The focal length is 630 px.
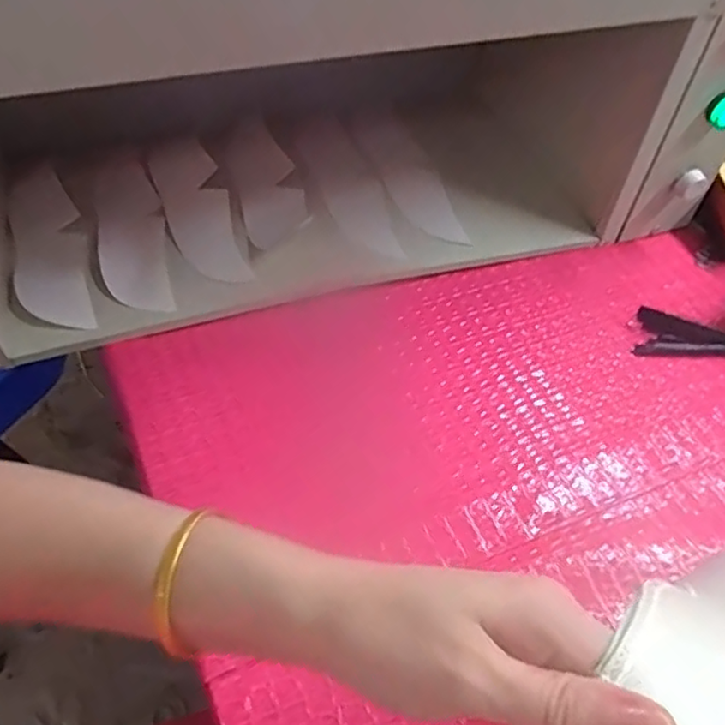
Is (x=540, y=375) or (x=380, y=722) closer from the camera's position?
(x=380, y=722)

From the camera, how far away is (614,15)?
459 mm

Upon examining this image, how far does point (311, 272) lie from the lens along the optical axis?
1.949ft

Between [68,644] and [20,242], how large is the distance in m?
0.795

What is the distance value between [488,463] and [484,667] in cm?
31.3

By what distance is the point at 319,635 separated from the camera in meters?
0.187

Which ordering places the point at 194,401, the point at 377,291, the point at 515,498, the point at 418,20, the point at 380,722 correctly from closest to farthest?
the point at 380,722 < the point at 418,20 < the point at 515,498 < the point at 194,401 < the point at 377,291

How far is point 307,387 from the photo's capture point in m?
0.517

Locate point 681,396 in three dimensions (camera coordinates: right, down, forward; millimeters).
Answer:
(260, 29, 523)

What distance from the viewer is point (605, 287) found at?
2.005 feet

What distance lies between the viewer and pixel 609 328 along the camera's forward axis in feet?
1.890

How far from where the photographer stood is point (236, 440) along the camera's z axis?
0.479 m

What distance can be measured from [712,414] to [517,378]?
0.509 ft

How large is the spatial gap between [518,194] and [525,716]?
0.608m

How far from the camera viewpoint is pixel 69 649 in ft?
3.518

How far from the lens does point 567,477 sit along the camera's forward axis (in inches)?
18.32

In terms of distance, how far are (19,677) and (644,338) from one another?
1.120 m

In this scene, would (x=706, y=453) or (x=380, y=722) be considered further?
(x=706, y=453)

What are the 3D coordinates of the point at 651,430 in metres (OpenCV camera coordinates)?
(0.226, 0.055, 0.499)

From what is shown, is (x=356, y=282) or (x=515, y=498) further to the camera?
(x=356, y=282)

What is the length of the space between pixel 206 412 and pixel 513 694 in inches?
14.62

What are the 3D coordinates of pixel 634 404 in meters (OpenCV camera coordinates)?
(0.220, 0.036, 0.517)

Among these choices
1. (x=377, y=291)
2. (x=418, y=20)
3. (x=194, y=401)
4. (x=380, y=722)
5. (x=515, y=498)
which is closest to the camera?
(x=380, y=722)
